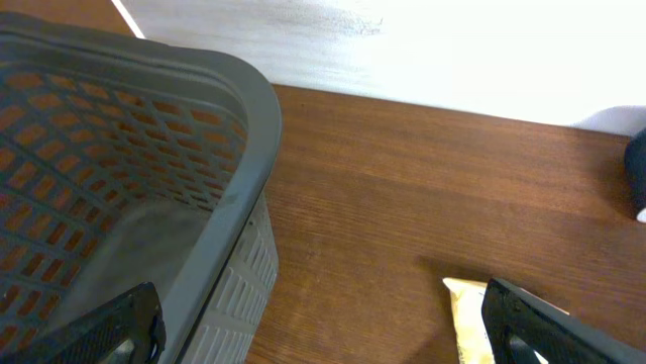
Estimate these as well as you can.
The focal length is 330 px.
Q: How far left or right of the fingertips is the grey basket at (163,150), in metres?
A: left 0.157 m
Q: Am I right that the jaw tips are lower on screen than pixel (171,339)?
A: no
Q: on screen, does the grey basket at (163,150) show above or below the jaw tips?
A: above
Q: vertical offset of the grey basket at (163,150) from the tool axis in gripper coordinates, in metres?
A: down 0.039 m
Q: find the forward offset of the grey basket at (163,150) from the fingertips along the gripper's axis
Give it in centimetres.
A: 22.8 cm
